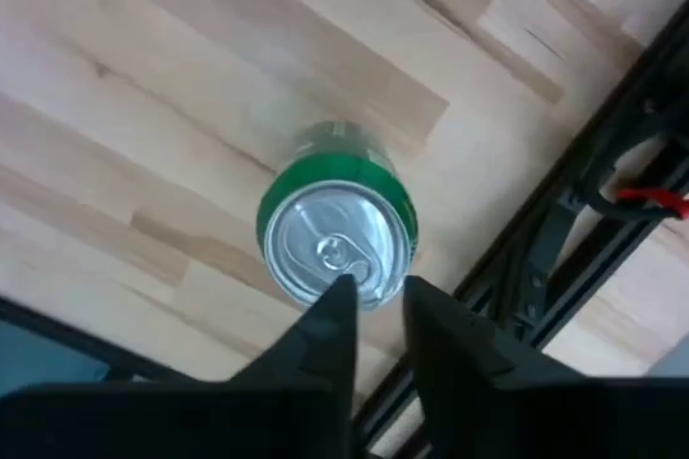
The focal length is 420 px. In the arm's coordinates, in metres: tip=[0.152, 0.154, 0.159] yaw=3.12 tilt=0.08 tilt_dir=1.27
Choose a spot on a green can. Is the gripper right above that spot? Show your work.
Green can: pixel (336, 249)
Going straight down, the gripper lands at: (381, 224)
Offset right in the image ≈ -0.017 m
Offset up in the image ≈ -0.008 m
Image right, in the arm's axes = (cos(yaw), sin(yaw)) = (cos(3.12), sin(3.12)) = (-1.000, 0.022)
Image up, in the arm's axes = (-sin(yaw), cos(yaw)) = (-0.022, -1.000)
Move = offset right × image right + offset up × image up = -0.017 × (-1.000, 0.022) + (-0.008) × (-0.022, -1.000) = (0.017, 0.008) m
Goal = tip + move = (0.152, 0.154) + (0.017, 0.008) = (0.169, 0.162) m
Distance to move = √(0.017² + 0.008²) = 0.019 m
Lined up (within 0.02 m)? 0.019 < 0.02, so yes
